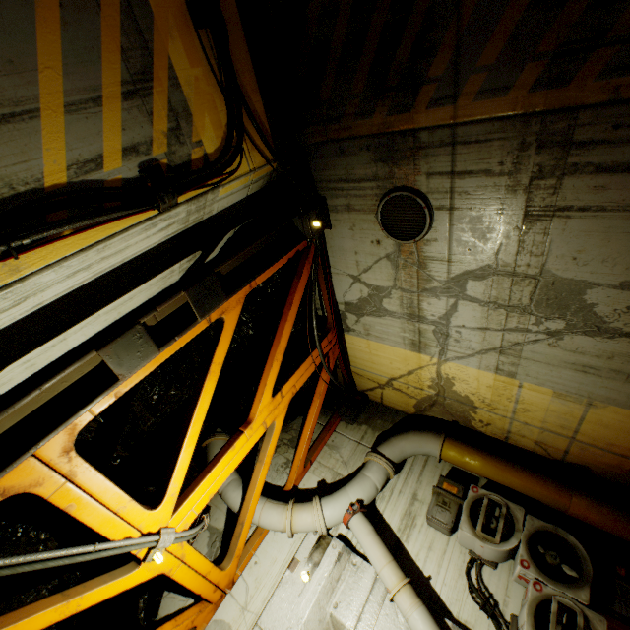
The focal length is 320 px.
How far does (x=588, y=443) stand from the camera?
16.8ft

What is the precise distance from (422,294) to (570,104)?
2.85 metres

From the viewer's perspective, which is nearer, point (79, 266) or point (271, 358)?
point (79, 266)

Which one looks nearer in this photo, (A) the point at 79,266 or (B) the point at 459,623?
(A) the point at 79,266

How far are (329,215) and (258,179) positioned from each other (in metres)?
1.40

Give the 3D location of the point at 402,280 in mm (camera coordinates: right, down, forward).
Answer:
(1454, -583, 5258)

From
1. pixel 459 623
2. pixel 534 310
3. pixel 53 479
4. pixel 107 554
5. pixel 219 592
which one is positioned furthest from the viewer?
pixel 219 592

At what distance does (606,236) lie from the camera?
11.2 ft

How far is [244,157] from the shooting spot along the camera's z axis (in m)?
3.94

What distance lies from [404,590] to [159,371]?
5048mm

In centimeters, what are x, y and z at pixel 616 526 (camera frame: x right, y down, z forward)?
(447, 313, 467)

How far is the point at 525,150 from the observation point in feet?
11.0

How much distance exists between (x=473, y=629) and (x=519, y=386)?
359 cm

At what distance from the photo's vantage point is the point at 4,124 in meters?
2.24

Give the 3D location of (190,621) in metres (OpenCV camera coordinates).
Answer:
(-1.92, 4.73, 4.86)

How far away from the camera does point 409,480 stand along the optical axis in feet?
20.7

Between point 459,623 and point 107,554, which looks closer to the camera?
point 107,554

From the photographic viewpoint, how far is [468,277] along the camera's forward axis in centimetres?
457

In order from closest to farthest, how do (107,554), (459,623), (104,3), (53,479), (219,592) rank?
(104,3)
(53,479)
(107,554)
(459,623)
(219,592)

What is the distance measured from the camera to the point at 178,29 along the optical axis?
303 centimetres

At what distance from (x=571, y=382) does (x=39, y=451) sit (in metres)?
6.51

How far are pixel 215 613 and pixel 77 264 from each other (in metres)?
6.07

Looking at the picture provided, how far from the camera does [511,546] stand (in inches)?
185
